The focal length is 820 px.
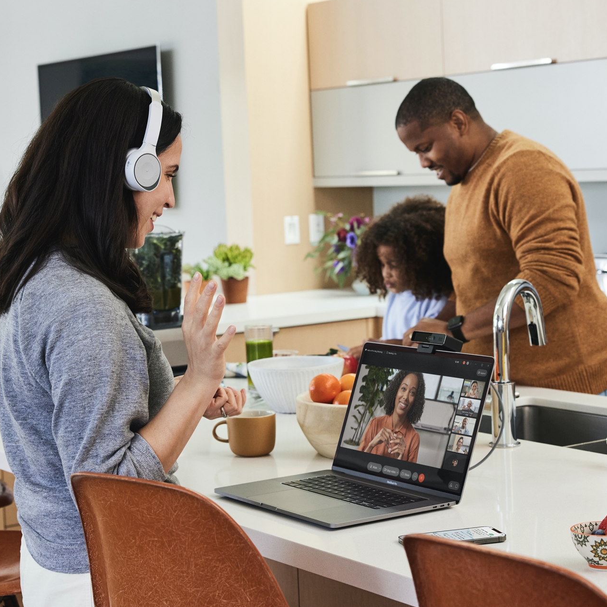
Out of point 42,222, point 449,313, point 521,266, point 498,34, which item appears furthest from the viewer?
point 498,34

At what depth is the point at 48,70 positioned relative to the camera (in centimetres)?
452

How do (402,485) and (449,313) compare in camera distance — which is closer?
(402,485)

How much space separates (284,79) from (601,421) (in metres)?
2.54

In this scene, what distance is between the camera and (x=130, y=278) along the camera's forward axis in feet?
3.57

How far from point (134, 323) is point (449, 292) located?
5.50 ft

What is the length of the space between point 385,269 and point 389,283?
48mm

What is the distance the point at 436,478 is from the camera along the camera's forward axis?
1.16 m

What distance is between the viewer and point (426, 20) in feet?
11.2

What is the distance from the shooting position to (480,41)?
3.27 meters

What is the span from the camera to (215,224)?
3.81m

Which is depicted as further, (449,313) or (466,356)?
(449,313)

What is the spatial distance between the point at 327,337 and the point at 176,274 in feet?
2.92

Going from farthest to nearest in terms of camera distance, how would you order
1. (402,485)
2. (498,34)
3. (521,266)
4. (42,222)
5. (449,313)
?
(498,34), (449,313), (521,266), (402,485), (42,222)

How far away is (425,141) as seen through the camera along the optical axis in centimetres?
216

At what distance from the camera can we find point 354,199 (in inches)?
163

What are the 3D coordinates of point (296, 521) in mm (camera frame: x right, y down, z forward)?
(-10, 293, 1093)

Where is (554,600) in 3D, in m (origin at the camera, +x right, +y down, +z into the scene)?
(0.19, 0.23, 0.63)

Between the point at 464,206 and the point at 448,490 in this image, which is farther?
the point at 464,206

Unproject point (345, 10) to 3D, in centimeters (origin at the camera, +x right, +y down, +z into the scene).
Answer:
(19, -132, 369)

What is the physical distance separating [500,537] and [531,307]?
1.92 feet

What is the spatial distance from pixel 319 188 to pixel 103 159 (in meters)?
3.02

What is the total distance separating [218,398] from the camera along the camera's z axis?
1.31m
